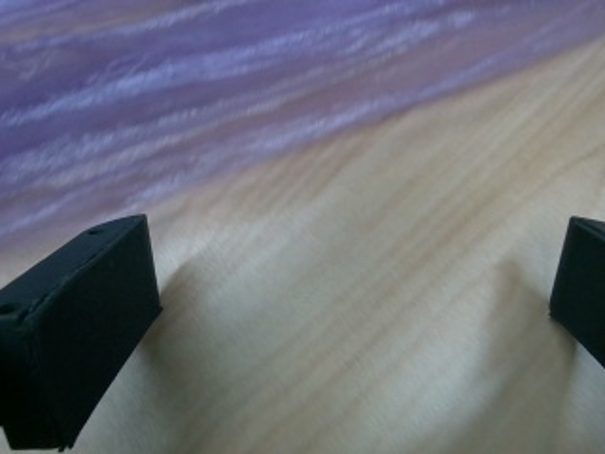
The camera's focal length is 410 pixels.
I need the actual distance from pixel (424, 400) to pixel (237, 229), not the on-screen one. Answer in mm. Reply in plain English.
Pixel (424, 400) and pixel (237, 229) are 60mm apart.

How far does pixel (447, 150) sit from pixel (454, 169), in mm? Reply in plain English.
As the crow flies, pixel (454, 169) to pixel (447, 150) is 6mm.

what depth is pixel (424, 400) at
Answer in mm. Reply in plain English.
Seen from the camera, pixel (424, 400) lies at a depth of 88mm.

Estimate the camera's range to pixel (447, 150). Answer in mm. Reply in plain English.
Along the camera's viewing axis, pixel (447, 150) is 114mm out.

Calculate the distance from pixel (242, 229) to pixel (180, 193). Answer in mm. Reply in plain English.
A string stretched from pixel (242, 229) to pixel (180, 193) would measure 21mm.

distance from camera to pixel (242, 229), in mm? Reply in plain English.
Along the camera's viewing axis, pixel (242, 229) is 107mm out.

